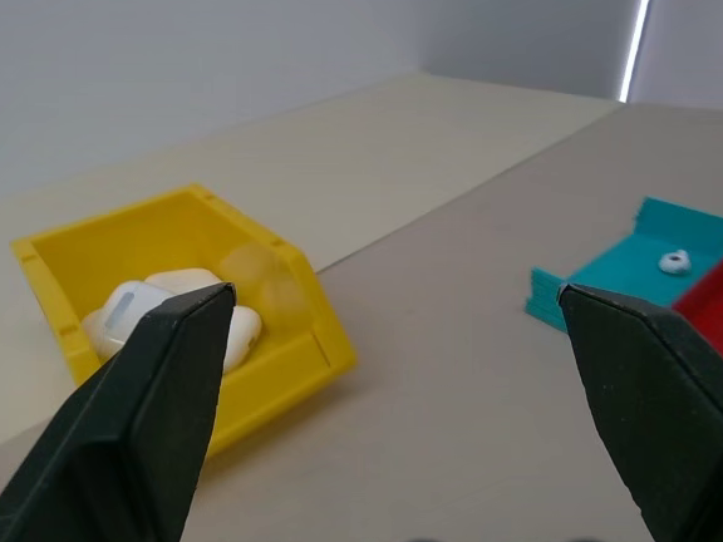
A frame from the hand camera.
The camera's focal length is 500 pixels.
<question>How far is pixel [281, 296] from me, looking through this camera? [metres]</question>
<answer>0.260 metres</answer>
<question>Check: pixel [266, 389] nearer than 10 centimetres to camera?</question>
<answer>no</answer>
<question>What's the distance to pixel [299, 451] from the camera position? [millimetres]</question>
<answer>217 millimetres</answer>
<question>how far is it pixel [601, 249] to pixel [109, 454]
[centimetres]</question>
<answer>37.5 centimetres</answer>
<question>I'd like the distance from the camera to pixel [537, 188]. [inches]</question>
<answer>18.4 inches</answer>
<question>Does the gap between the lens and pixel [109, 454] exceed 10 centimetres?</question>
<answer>no</answer>
